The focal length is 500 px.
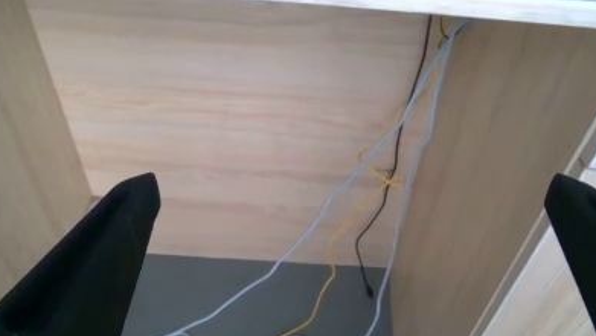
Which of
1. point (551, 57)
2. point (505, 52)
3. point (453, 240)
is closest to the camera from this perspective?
point (551, 57)

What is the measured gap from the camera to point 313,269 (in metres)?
1.336

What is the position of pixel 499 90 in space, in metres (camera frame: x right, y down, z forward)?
(0.267, -0.101, 0.649)

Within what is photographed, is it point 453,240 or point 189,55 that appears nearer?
point 453,240

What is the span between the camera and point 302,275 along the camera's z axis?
4.336ft

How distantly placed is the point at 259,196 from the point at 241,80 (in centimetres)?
32.3

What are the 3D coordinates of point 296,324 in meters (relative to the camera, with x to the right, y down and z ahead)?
(-0.005, 0.401, 1.227)

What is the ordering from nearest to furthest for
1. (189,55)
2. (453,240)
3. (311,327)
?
(453,240) < (189,55) < (311,327)

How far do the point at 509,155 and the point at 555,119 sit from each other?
0.350ft

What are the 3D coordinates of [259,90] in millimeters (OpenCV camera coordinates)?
(-72, -142, 944)

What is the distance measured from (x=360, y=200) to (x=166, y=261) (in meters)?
0.578

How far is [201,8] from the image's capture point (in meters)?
0.839

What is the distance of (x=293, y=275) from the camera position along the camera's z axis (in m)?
1.322

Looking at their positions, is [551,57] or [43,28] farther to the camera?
[43,28]

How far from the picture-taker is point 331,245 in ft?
4.165

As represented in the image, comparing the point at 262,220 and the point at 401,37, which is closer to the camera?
the point at 401,37

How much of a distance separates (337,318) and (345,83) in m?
0.634

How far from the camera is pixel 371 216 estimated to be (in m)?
1.178

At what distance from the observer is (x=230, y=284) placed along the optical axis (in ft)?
4.278

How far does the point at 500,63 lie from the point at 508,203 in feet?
0.618

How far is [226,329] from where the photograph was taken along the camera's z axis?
1222 millimetres

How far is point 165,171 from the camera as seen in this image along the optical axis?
1.132m

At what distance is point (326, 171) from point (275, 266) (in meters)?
0.386
